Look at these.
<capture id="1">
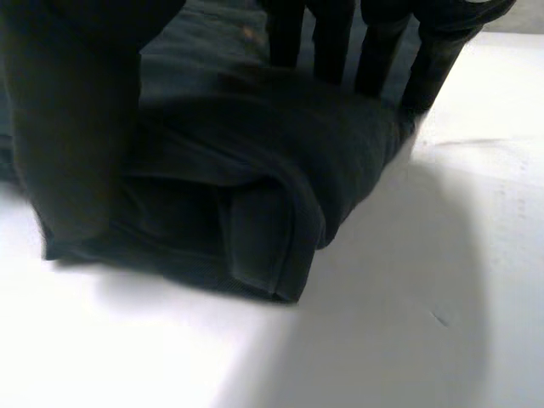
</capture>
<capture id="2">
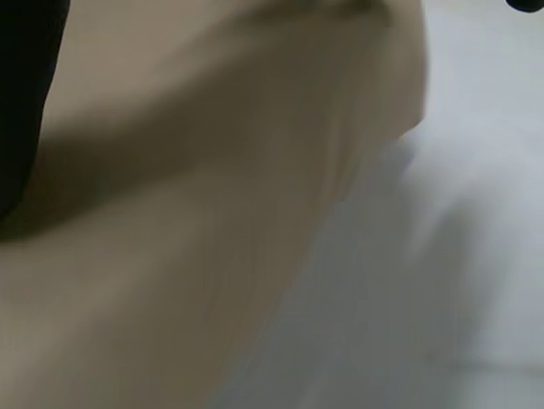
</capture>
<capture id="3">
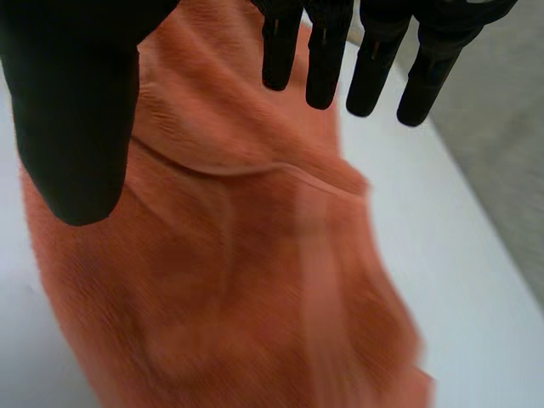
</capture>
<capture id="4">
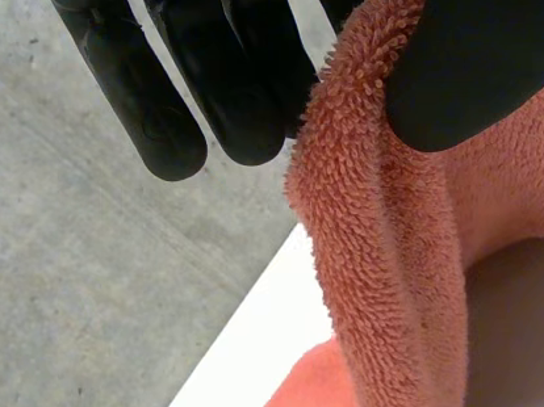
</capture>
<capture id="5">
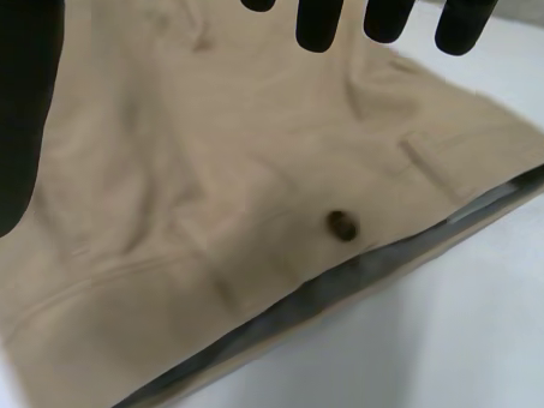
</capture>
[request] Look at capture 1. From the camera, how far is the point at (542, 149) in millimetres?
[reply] 184 millimeters.
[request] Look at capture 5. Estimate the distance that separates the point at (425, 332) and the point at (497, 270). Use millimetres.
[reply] 70 millimeters.
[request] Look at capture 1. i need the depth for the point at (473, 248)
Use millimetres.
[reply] 121 millimeters.
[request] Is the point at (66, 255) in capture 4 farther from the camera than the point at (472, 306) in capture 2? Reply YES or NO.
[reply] YES.
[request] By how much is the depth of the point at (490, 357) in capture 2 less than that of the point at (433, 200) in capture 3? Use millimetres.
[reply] 289 millimeters.
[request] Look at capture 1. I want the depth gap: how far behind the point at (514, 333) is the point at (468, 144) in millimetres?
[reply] 95 millimeters.
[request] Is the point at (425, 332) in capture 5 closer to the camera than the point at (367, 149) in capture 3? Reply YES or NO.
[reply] YES.
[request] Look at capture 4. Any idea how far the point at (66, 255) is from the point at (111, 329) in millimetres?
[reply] 106 millimeters.
